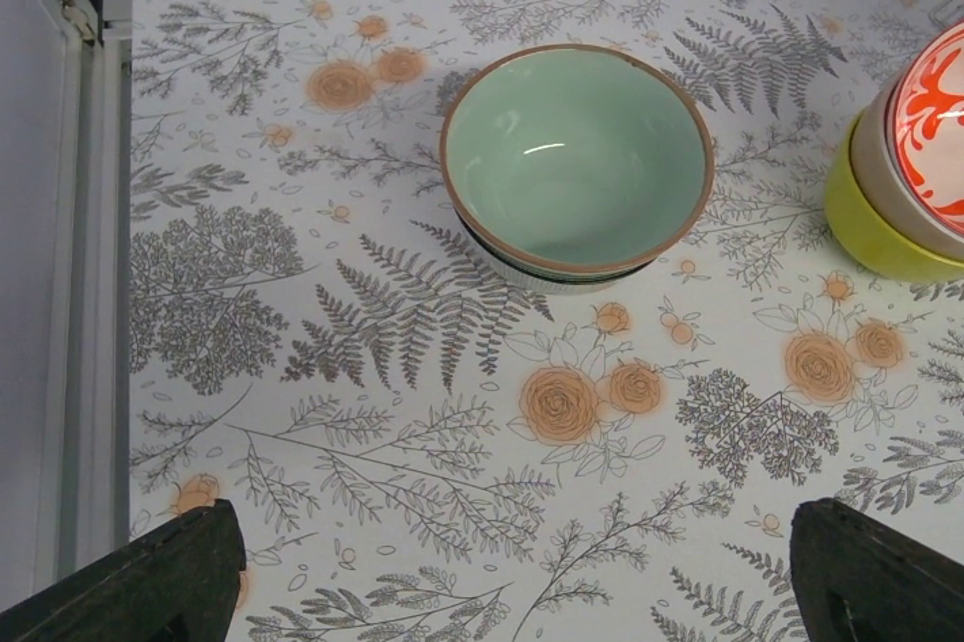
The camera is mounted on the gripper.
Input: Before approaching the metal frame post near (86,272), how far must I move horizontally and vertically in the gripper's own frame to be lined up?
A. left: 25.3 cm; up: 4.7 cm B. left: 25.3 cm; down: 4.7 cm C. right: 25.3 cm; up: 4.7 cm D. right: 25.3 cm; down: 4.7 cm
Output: B
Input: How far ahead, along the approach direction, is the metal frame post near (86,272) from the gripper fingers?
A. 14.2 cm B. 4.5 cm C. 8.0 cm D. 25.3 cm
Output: D
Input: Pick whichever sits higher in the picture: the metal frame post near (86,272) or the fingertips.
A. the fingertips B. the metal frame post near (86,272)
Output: B
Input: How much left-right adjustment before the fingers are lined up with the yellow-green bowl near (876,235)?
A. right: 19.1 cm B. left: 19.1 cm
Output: A
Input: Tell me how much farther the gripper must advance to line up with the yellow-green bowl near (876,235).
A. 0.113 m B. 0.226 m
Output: B
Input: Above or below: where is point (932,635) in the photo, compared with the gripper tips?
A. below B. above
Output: A
